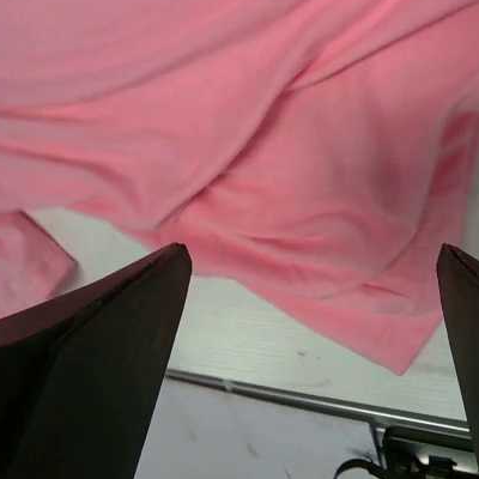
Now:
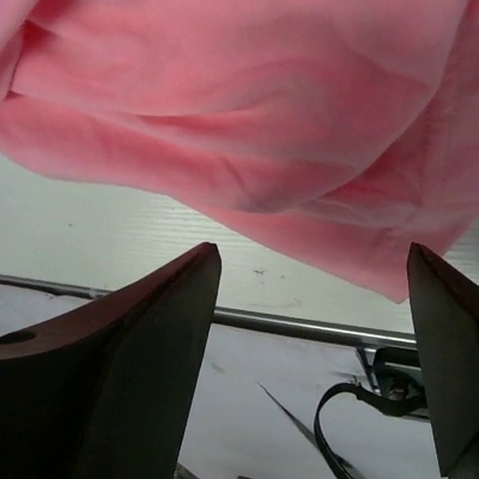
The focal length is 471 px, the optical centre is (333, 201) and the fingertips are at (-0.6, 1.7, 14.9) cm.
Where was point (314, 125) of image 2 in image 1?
[350, 247]
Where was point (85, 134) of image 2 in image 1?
[211, 246]
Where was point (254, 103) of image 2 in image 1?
[315, 234]
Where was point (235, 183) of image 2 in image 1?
[300, 280]
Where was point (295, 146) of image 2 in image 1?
[338, 259]
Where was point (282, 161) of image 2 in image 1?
[329, 267]
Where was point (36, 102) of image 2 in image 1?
[187, 227]
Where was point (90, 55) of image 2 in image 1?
[227, 202]
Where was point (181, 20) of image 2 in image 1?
[281, 188]
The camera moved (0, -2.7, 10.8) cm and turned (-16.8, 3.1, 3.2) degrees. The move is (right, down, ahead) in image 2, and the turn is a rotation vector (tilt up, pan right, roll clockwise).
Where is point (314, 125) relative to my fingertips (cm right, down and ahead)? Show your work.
Match in image 1: (350, 247)
Lens distortion: small
Without the rotation = (350, 247) rotated by (16.8, -3.1, -3.2) degrees = (323, 107)
Shift in y = 107 - 125 = -18 px
Pixels from centre = 107 - 201 = -94 px
Depth = (focal length · move down - pixels from centre · move ahead) / shift = (471 · (-2.7) - (-94) · 10.8) / (-18) = (-1271.7 - (-1015.2)) / (-18) = -256.5 / (-18) = 14.2 cm
Right of the camera = (x - centre x) · depth / focal length = (314 - 333) · 14.2 / 471 = -0.6 cm
Down from the camera = (y - centre y) · depth / focal length = (125 - 201) · 14.2 / 471 = -2.3 cm
From the fingertips = (right, down, depth) - fingertips = (-0.6, -2.3, 14.2) - (-0.6, 1.7, 14.9) = (0.0, -4.0, -0.7) cm
Would the fingertips close on that exact spot? no
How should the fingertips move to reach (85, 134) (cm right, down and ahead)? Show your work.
Match in image 1: (211, 246)
Lens distortion: small
Without the rotation = (211, 246) rotated by (16.8, -3.1, -3.2) degrees = (180, 114)
Shift in x = 180 - 85 = 95 px
Pixels from centre = 180 - 333 = -153 px
Depth = (focal length · move right - pixels from centre · move ahead) / shift = (471 · 0 - (-153) · 10.8) / 95 = (0 - (-1652.4)) / 95 = 1652.4 / 95 = 17.4 cm
Right of the camera = (x - centre x) · depth / focal length = (85 - 333) · 17.4 / 471 = -9.2 cm
Down from the camera = (y - centre y) · depth / focal length = (134 - 201) · 17.4 / 471 = -2.5 cm
From the fingertips = (right, down, depth) - fingertips = (-9.2, -2.5, 17.4) - (-0.6, 1.7, 14.9) = (-8.6, -4.2, 2.5) cm
Would the fingertips close on that exact spot? no
